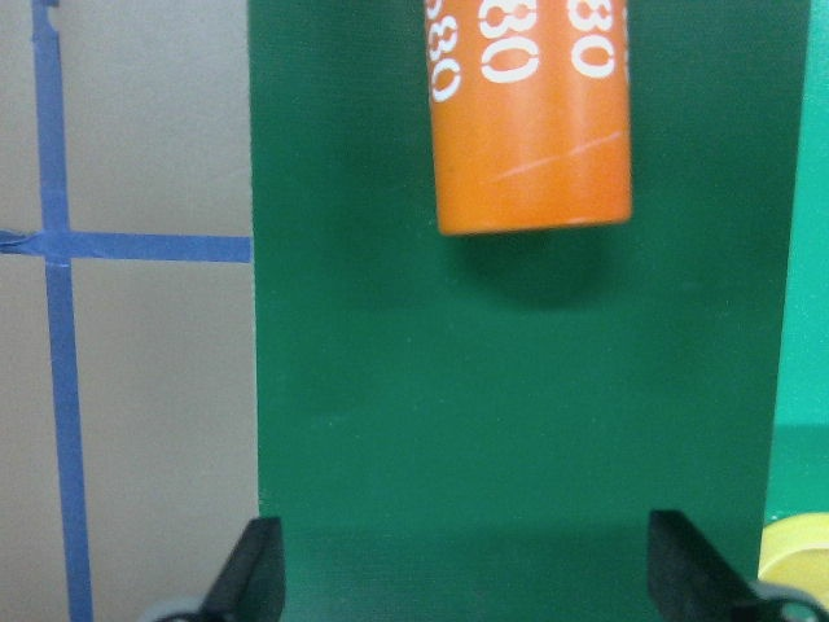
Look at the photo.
Depth aside, aligning with the orange cylinder at (527, 74) needs a move of 1.1 cm to the right and 10.9 cm up.
